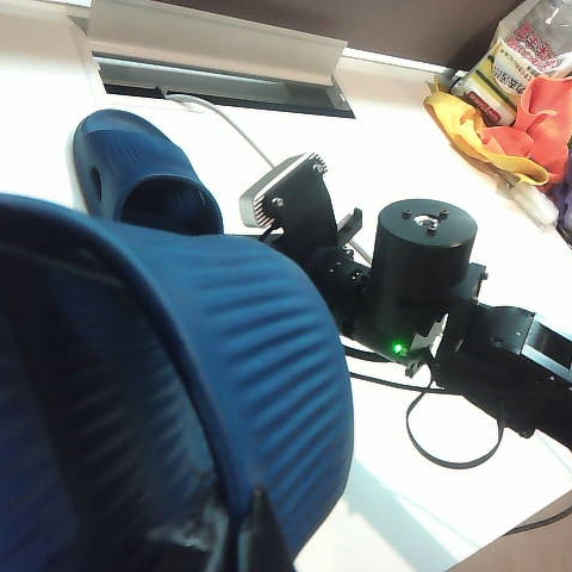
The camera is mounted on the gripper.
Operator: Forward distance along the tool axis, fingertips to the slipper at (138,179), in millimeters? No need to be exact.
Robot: 374 mm
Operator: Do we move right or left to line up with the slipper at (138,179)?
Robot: left
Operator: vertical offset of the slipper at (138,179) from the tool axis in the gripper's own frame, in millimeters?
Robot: down by 61 mm
